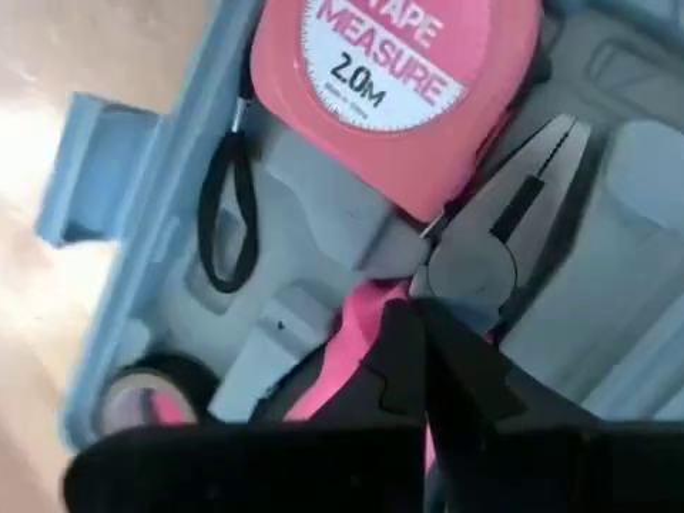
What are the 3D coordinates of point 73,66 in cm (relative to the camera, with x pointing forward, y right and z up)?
(14.4, -7.9, 5.7)

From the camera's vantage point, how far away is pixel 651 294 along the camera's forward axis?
9.3cm

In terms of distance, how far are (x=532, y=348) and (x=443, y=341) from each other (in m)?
0.03

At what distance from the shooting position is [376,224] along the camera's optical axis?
10.6 centimetres

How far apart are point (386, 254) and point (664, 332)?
63 millimetres

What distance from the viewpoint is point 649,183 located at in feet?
0.29

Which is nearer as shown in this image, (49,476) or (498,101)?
(498,101)

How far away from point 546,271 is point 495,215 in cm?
1.7

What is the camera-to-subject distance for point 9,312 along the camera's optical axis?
0.18 metres

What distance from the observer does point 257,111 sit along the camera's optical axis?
0.12m

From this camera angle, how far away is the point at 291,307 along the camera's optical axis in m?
0.12

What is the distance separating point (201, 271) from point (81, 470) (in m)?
0.10

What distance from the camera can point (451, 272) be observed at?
105 mm

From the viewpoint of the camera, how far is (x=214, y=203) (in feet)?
0.42

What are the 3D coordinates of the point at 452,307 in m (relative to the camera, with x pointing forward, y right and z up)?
(0.107, 0.026, -0.012)

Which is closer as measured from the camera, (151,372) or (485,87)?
(485,87)

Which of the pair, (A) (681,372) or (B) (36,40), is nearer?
(A) (681,372)
